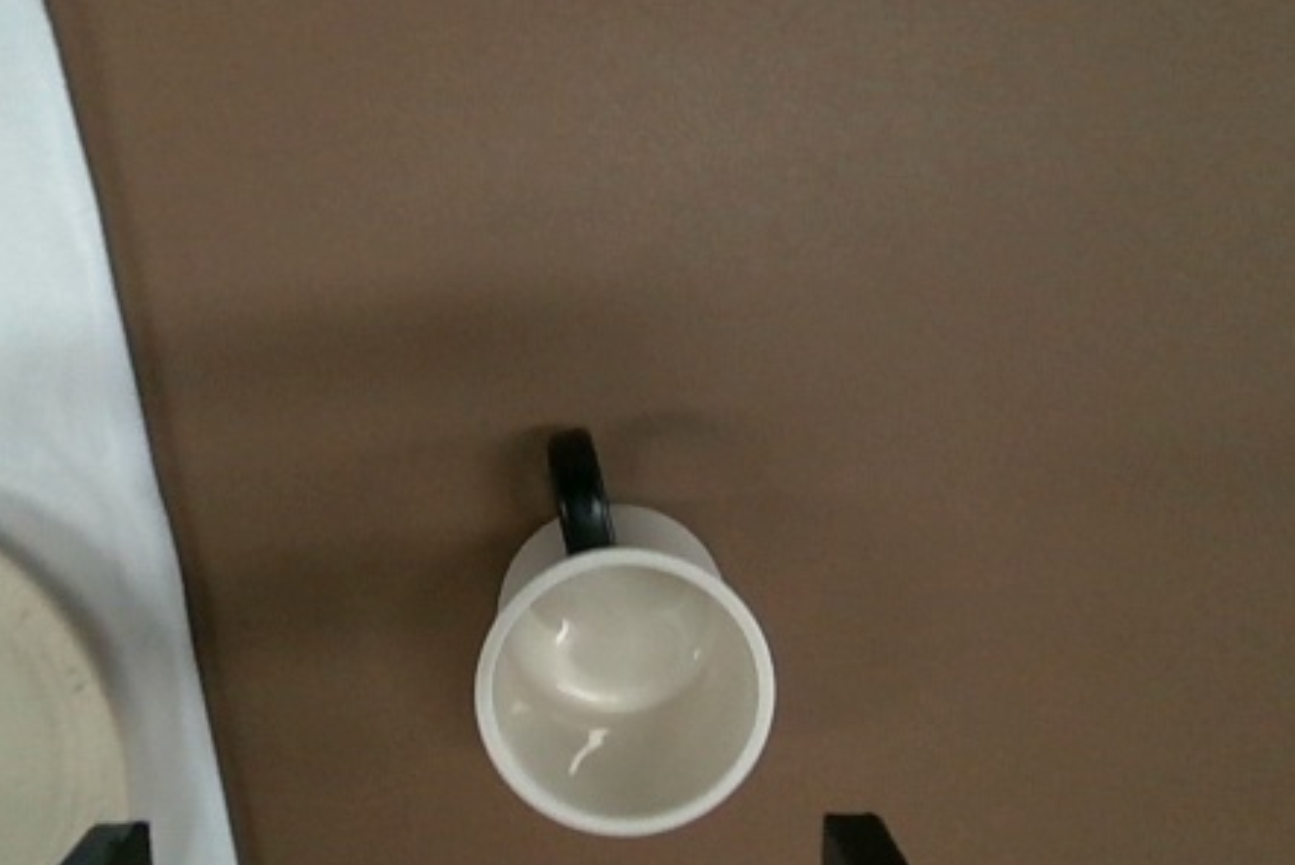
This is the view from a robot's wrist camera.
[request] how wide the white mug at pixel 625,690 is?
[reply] approx. 9.6 cm
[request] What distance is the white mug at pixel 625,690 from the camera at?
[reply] approx. 44.1 cm
